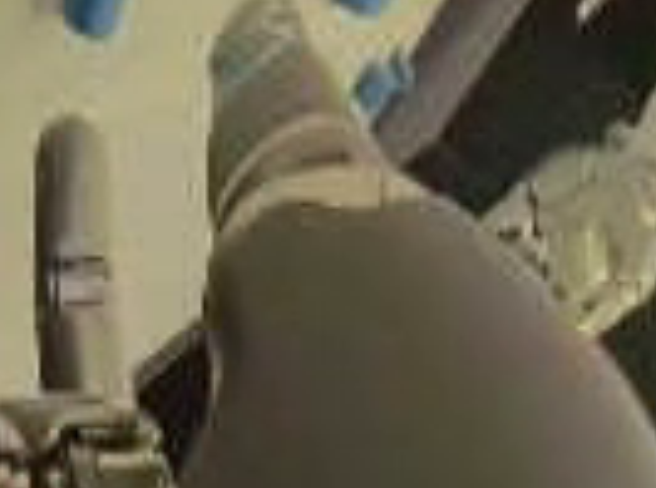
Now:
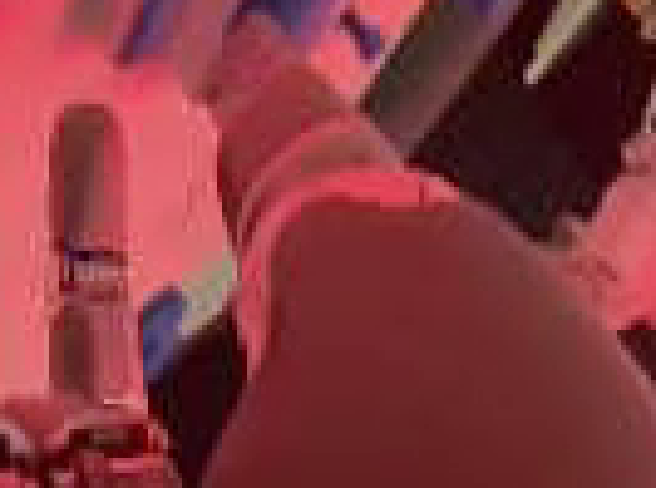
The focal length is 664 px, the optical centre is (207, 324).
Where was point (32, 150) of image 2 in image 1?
[206, 37]
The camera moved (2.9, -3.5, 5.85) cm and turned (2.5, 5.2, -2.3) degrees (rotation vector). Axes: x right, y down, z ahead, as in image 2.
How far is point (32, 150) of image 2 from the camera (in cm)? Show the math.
In image 1: (206, 37)
Lens distortion: too large to triangulate
Depth ≈ 17.3 cm
